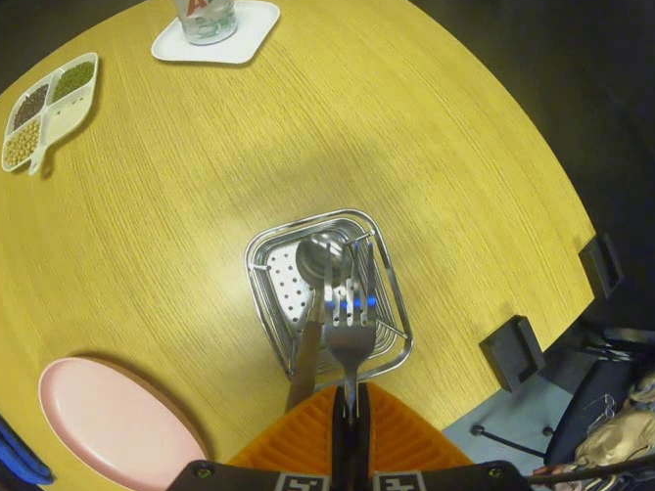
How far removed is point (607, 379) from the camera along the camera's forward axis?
22.07 inches

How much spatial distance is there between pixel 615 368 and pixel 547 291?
2.376 feet

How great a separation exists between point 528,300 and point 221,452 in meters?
0.359

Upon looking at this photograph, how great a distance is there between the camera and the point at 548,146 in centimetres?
31.5

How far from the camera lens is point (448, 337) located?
0.893ft

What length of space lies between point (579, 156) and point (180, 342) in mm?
484

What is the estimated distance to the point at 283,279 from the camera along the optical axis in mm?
253

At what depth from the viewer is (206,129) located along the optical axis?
11.03 inches

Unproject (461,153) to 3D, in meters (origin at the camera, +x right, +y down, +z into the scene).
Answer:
(0.137, -0.113, 0.301)

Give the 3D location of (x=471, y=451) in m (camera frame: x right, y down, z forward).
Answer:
(0.544, 0.916, 0.906)

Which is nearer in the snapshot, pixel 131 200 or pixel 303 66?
pixel 131 200

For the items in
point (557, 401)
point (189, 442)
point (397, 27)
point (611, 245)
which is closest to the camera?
point (189, 442)

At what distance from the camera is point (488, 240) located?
0.950ft

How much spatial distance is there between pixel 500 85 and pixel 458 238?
256 millimetres

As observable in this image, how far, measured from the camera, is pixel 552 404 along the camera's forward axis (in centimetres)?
96.5

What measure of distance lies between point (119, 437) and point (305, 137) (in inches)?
15.81

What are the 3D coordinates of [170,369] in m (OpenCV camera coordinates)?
(-0.145, 0.125, 0.246)

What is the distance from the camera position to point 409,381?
10.36 inches

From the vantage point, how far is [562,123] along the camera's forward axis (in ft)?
0.917

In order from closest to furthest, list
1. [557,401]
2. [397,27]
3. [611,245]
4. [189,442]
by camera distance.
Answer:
1. [189,442]
2. [611,245]
3. [397,27]
4. [557,401]

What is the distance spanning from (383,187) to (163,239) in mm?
206

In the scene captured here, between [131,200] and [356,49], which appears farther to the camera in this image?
[356,49]

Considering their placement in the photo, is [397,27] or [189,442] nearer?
[189,442]
